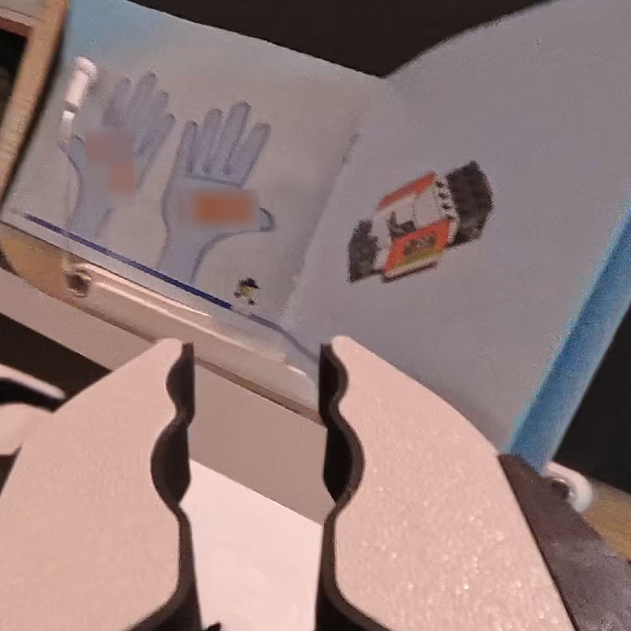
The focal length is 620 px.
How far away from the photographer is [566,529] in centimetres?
8.2

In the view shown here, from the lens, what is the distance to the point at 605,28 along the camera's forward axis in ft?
0.722

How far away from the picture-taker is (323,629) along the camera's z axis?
0.237ft

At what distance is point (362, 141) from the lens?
0.237 metres

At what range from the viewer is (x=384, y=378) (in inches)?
4.46

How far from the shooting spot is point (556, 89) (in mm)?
220

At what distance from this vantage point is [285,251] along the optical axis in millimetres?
238
